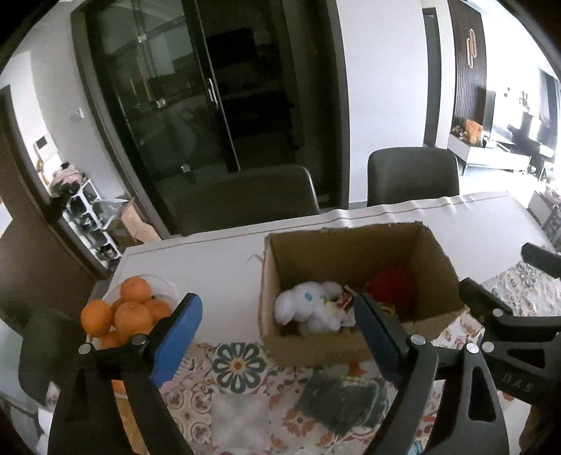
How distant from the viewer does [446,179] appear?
527 millimetres

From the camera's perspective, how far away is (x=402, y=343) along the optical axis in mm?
66

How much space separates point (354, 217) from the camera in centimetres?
51.1

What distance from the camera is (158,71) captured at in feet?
2.808

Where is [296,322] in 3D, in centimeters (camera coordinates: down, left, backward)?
(13.0, -2.9, -31.4)

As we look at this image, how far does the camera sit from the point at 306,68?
41.22 inches

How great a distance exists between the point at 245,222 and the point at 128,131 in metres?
1.306

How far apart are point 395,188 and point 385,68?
3.113ft

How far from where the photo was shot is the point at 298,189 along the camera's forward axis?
517 mm

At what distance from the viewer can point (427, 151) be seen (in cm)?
51.9

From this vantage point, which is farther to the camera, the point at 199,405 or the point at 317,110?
the point at 317,110

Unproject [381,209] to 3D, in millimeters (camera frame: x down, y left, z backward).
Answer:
(-74, -268, -512)

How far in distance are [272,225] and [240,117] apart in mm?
1076

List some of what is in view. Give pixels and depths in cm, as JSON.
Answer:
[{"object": "white plush", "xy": [309, 307], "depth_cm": 28.6}, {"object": "snack packet", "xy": [345, 301], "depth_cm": 34.0}, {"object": "red soft ball", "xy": [393, 283], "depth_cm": 29.3}, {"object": "dark cloth", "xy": [343, 398], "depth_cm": 22.3}, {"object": "open cardboard box", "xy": [350, 252], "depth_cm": 30.7}]

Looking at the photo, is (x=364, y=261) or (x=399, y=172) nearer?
(x=364, y=261)

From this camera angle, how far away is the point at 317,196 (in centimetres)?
177.3

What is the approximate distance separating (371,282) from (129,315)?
0.391m

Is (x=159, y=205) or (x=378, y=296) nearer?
(x=378, y=296)
